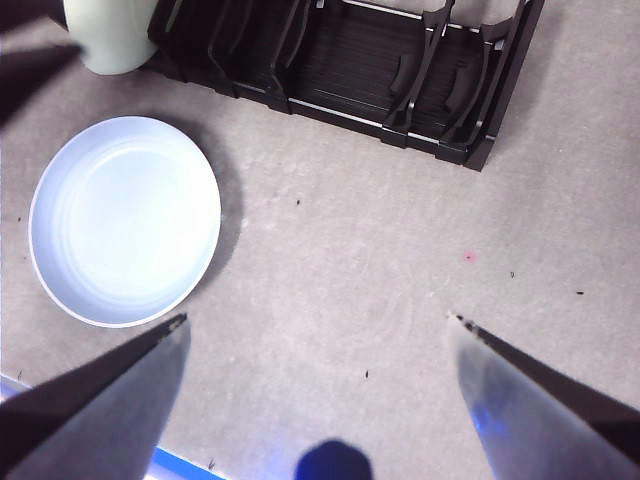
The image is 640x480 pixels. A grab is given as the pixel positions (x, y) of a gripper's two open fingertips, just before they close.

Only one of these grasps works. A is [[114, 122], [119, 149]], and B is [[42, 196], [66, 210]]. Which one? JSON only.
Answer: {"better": "B", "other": "blocked"}

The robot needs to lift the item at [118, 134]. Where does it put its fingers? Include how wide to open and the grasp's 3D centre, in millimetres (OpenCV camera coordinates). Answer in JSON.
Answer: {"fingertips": [[183, 168], [223, 150]], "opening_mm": 44, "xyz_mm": [-121, -77, 438]}

